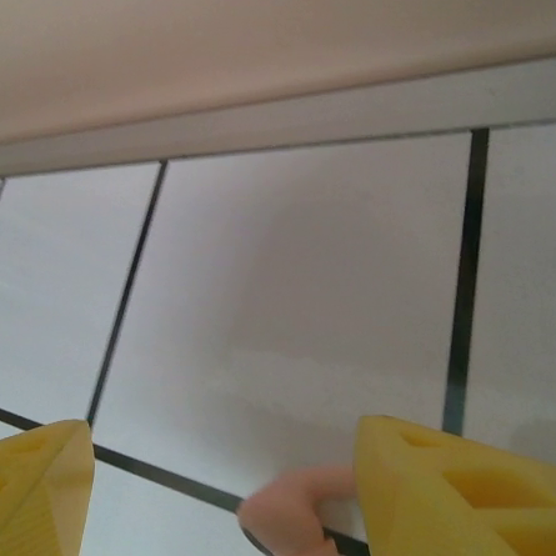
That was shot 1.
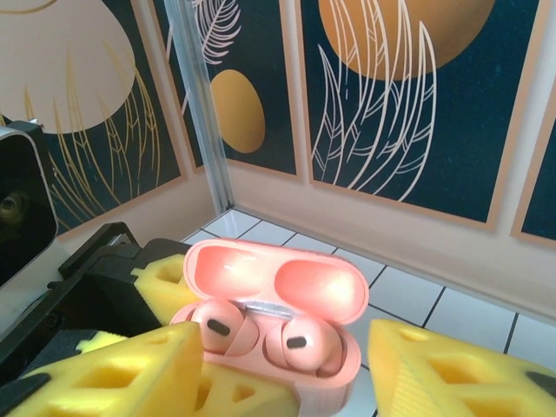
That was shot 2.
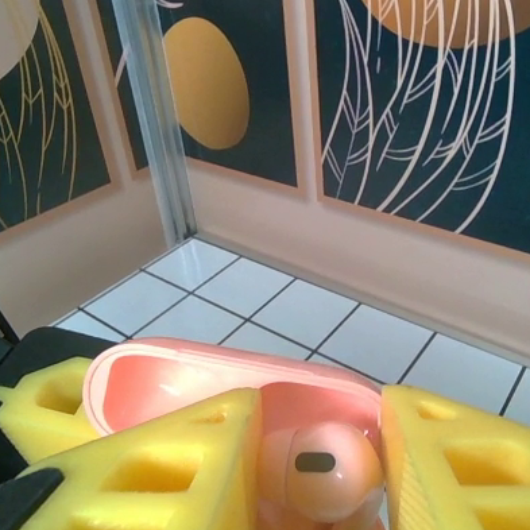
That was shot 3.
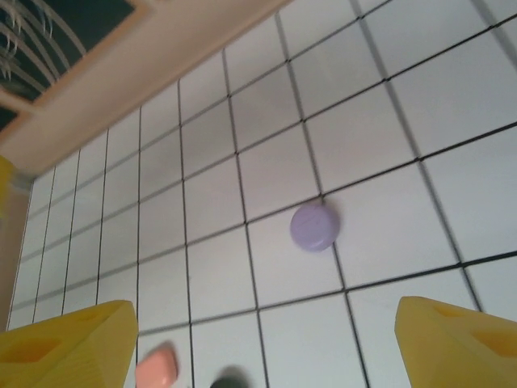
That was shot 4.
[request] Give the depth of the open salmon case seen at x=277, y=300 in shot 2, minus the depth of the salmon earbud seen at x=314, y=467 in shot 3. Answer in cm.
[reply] 2.6 centimeters
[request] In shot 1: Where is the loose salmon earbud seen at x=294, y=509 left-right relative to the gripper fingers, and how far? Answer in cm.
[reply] 1.5 centimeters right
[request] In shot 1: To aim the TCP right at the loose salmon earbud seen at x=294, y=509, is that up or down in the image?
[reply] down
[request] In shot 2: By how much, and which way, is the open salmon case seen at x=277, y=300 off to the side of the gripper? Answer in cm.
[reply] 0.2 centimeters left
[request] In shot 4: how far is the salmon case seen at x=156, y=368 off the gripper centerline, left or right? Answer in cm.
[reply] 12.5 centimeters left
